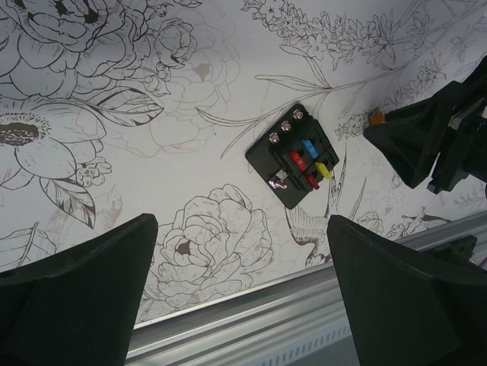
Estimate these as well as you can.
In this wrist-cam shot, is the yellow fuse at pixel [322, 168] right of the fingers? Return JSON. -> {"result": true}
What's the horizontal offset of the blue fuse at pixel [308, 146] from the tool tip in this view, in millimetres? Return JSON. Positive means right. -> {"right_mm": 62}
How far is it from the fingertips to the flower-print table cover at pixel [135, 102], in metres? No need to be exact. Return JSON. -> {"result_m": 0.12}
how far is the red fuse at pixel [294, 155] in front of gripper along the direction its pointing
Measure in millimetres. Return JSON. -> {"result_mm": 100}
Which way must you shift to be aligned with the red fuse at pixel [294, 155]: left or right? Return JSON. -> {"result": "right"}
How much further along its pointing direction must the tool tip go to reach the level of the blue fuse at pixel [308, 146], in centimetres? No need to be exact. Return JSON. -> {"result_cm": 11}
